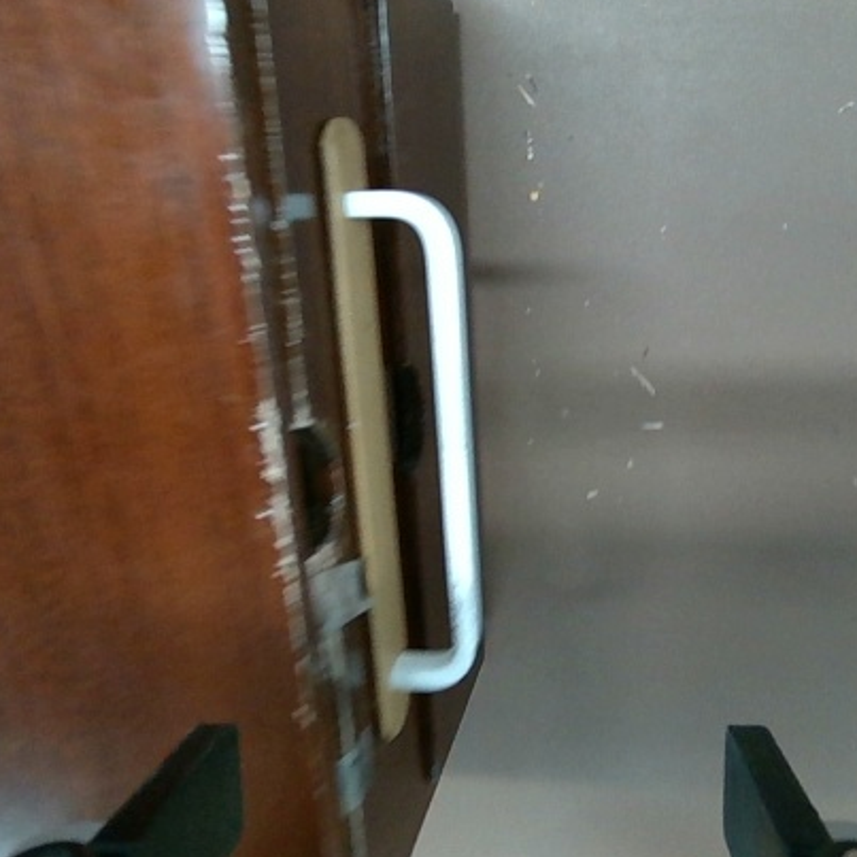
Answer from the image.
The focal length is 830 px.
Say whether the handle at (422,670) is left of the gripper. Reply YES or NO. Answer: YES
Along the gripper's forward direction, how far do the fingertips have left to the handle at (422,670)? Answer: about 114 mm
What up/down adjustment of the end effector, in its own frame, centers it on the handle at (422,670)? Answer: 27 mm down
